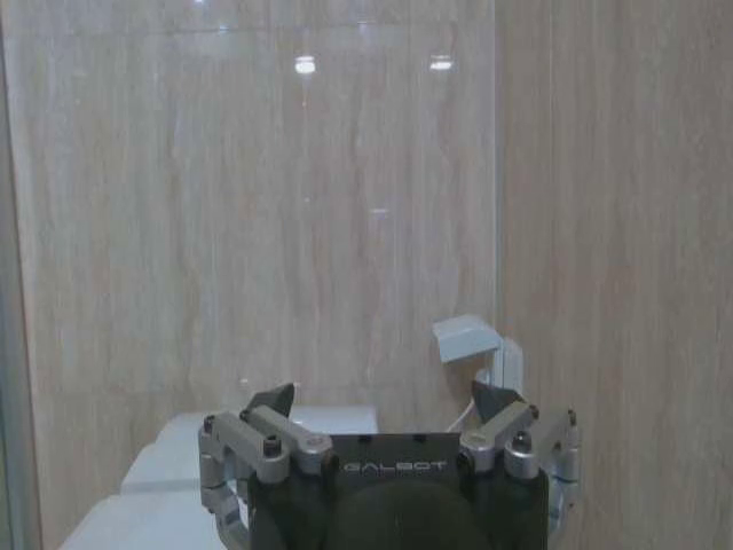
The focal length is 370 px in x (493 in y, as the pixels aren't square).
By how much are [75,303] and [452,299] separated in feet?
2.61

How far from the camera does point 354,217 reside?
2.505 ft

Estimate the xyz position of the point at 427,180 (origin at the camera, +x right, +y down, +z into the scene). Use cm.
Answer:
(11.3, -15.3, 75.8)

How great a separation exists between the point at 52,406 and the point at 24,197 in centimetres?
33.5

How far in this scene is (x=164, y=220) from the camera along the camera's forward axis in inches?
30.35

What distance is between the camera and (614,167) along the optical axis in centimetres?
40.7

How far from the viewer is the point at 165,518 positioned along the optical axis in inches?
18.70

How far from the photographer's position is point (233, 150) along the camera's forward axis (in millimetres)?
761

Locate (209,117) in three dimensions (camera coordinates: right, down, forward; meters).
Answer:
(-0.333, -0.251, 0.759)

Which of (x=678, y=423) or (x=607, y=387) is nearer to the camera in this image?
(x=678, y=423)

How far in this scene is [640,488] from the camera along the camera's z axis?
370 millimetres

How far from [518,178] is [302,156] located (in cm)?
41.4

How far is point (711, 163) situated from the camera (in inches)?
11.52

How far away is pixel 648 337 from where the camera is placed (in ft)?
1.17

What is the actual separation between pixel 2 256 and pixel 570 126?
105.8 cm

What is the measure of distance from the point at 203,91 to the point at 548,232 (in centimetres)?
68.1

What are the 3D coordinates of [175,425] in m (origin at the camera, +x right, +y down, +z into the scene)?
(-0.360, 0.198, 0.681)

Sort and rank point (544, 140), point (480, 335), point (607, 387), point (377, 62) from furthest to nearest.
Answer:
1. point (377, 62)
2. point (480, 335)
3. point (544, 140)
4. point (607, 387)

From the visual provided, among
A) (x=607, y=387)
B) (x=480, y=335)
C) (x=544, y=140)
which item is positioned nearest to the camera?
(x=607, y=387)

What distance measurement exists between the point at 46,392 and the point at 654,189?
3.567ft

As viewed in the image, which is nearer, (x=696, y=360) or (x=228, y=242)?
(x=696, y=360)

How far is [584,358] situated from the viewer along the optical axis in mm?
464

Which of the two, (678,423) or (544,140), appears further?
(544,140)
